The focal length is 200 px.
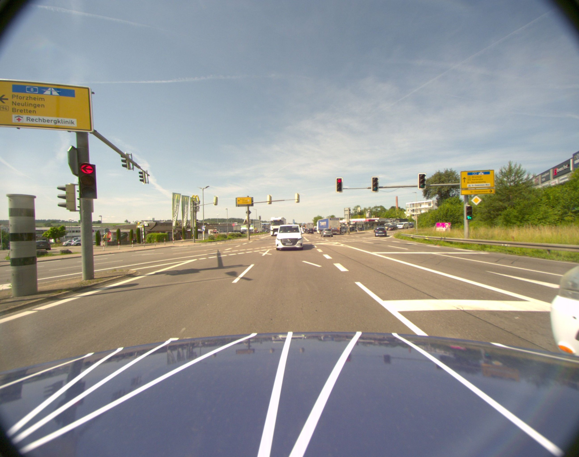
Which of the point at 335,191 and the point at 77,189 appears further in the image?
the point at 335,191

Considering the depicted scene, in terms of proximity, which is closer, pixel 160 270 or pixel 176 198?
pixel 160 270

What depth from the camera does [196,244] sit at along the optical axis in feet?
92.4

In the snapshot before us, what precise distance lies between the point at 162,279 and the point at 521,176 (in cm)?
3938

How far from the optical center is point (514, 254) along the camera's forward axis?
1223cm

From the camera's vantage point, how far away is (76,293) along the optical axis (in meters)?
5.58

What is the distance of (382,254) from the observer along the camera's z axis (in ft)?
41.8

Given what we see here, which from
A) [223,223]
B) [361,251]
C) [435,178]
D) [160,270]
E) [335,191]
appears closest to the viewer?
[160,270]

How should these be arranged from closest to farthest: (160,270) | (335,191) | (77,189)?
1. (77,189)
2. (160,270)
3. (335,191)

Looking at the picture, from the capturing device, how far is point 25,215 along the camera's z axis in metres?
4.98

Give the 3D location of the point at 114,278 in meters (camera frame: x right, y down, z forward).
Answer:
(-6.43, 1.75, 7.45)

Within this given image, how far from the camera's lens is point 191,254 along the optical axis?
601 inches

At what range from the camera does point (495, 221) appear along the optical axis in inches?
1187

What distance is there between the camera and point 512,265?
357 inches

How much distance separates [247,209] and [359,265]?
46521 mm

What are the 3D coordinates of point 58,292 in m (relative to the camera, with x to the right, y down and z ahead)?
(-6.82, 1.81, 5.98)

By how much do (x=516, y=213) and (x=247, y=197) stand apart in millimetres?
33117

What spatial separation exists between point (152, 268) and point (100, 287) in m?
3.90

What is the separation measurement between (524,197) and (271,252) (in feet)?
109

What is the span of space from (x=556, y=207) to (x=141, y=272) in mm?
39098

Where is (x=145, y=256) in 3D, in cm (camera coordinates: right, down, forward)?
(-1158, 205, 1618)

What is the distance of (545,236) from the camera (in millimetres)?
13047

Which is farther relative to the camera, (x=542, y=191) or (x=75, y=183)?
(x=542, y=191)
